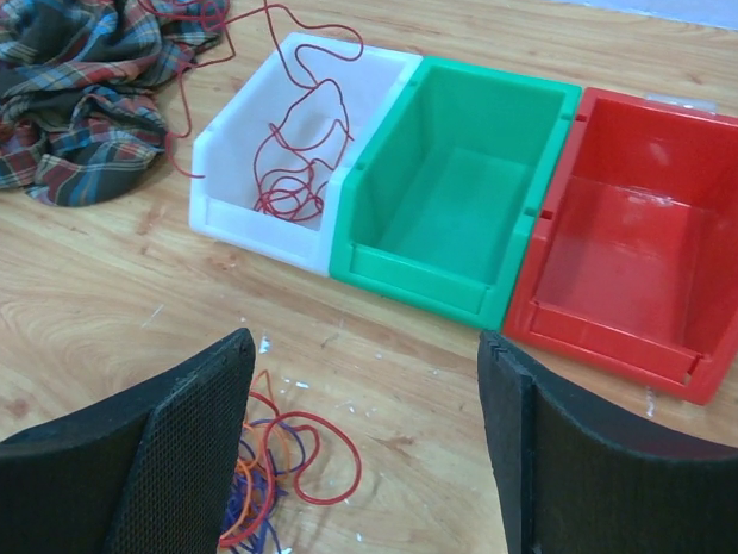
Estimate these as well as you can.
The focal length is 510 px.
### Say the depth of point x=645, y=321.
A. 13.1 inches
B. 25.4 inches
A

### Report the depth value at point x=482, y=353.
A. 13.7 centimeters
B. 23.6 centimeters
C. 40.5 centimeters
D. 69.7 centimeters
A

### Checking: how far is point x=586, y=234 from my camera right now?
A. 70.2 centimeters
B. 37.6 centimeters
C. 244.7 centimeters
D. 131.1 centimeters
B

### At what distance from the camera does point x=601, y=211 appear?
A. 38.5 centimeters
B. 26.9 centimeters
A

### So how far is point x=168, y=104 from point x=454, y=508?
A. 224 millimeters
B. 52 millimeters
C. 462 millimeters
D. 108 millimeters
C

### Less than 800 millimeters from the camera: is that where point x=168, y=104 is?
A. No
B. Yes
B

